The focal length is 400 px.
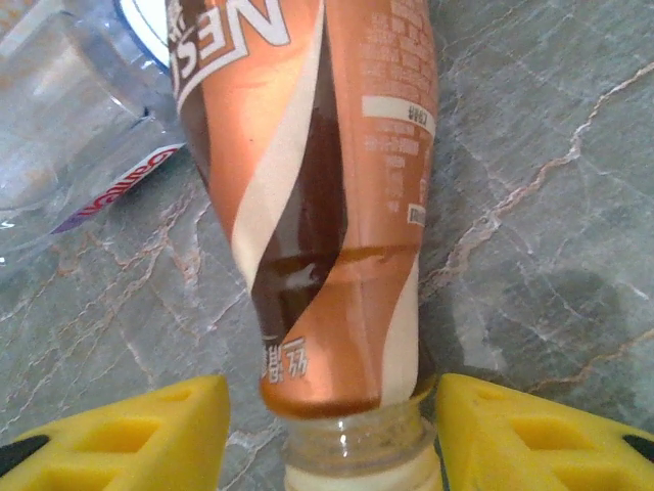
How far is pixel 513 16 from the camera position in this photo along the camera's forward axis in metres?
0.104

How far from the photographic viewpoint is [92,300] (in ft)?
0.526

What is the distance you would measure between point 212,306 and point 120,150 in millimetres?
60

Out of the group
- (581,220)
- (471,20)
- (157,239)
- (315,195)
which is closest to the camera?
(315,195)

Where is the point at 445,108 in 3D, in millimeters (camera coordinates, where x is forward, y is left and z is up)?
(108, -31, 36)

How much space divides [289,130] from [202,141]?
0.71 inches

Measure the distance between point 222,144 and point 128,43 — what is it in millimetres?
65

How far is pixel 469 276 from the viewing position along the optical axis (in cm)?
9.8

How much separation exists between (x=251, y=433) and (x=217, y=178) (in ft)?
0.266

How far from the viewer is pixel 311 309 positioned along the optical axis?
69 mm

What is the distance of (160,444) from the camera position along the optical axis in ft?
0.200

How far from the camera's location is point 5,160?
13.3 centimetres

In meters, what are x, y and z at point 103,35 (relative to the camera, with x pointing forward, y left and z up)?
(0.108, 0.062, 0.056)

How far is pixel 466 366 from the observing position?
0.310 ft

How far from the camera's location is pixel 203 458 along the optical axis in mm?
75

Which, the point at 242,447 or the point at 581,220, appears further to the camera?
the point at 242,447

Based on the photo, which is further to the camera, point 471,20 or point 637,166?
point 471,20

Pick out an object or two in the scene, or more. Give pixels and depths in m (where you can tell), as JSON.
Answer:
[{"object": "brown bottle", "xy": [327, 205], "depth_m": 0.067}, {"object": "clear bottle", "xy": [72, 113]}]
